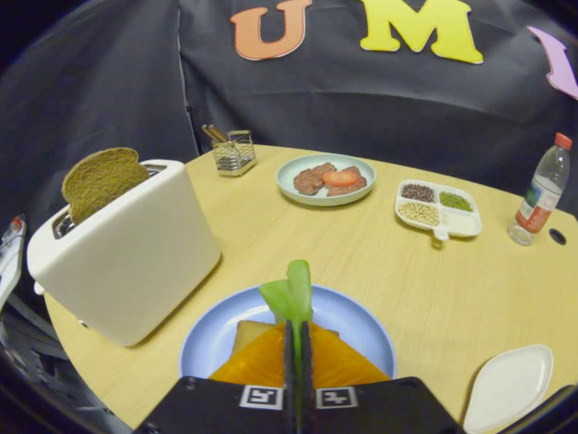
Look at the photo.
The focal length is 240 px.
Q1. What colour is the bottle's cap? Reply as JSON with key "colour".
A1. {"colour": "red"}

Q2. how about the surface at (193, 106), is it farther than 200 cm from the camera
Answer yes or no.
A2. no

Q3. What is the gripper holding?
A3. A green leafy vegetable

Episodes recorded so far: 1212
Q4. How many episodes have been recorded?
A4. 1212 episodes

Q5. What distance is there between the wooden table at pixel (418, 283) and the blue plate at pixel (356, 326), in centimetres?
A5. 11.5

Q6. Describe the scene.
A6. A gripper holds a piece of green leafy vegetable over a blue plate on a light wooden table. A white toaster with a slice of bread stands on the left, with a bowl of food, a divided dish, a small wire basket and a plastic bottle further back. Behind the table hangs black cloth with large colourful letters on it.

